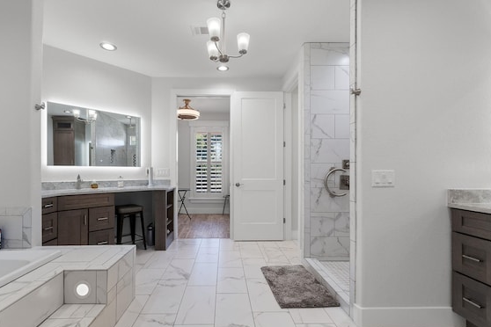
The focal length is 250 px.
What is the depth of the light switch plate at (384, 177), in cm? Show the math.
Edges: (371, 178), (395, 178)
Actual size ~ 16.5 cm
Size in the image = 395 - 371 = 24 px
Depth = focal length * actual size / size in the image = 250 * 16.5 / 24 = 171.9 cm
